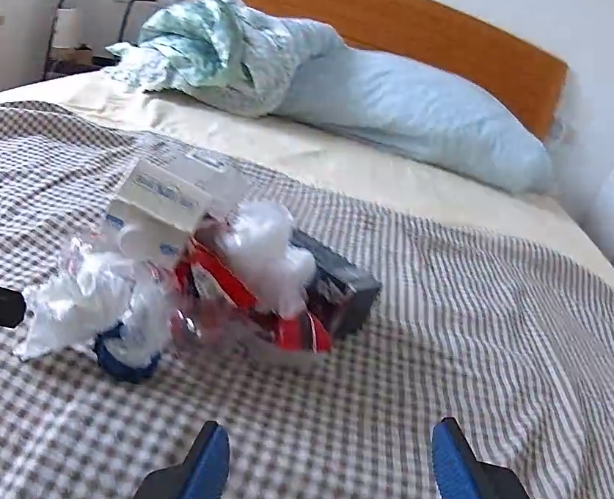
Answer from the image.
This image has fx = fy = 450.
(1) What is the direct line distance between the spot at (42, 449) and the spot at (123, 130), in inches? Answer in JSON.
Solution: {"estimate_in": 30.1}
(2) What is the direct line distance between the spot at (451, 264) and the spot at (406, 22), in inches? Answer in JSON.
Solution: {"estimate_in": 57.6}
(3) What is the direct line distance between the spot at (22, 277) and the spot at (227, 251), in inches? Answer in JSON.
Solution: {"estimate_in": 8.0}
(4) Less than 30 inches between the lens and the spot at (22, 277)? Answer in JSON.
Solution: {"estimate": true}
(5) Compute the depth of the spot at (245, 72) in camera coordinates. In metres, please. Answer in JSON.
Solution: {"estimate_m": 1.119}
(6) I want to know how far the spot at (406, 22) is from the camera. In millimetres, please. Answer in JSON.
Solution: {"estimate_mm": 1746}
